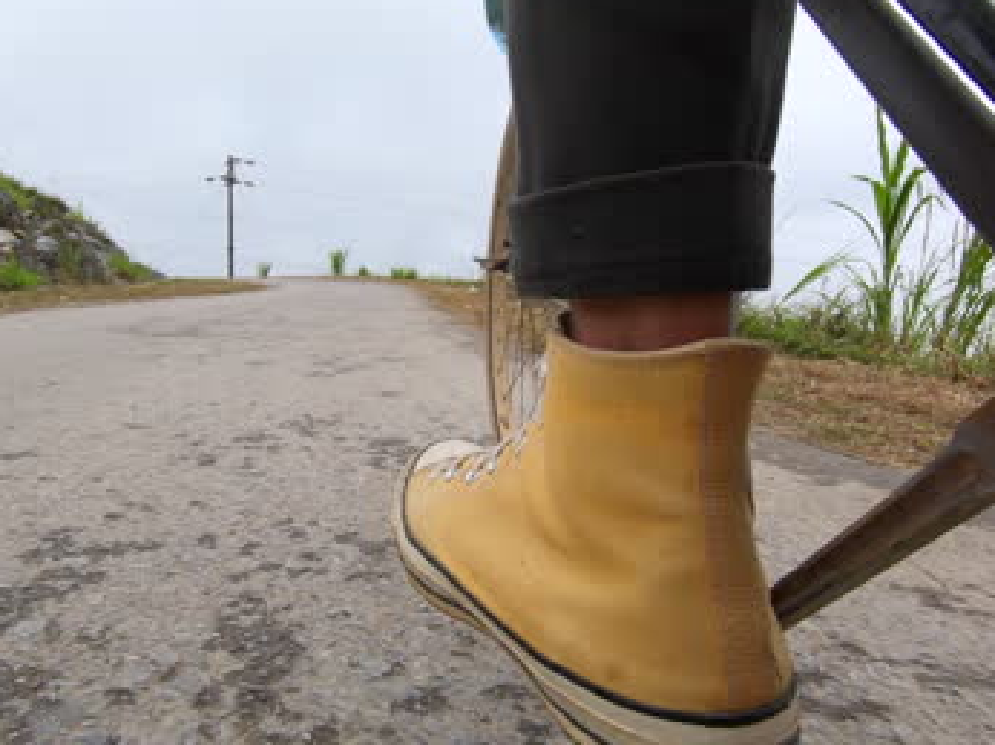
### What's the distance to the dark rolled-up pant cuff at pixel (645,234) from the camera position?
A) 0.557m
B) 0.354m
A) 0.557m

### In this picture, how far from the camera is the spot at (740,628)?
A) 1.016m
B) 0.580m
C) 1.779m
B) 0.580m

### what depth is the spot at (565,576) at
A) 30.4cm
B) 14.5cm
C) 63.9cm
C) 63.9cm

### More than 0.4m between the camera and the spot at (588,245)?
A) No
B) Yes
B) Yes

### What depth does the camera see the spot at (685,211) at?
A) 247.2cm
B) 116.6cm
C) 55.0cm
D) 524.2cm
C) 55.0cm

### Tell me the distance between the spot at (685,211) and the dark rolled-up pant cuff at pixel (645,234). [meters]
0.027m

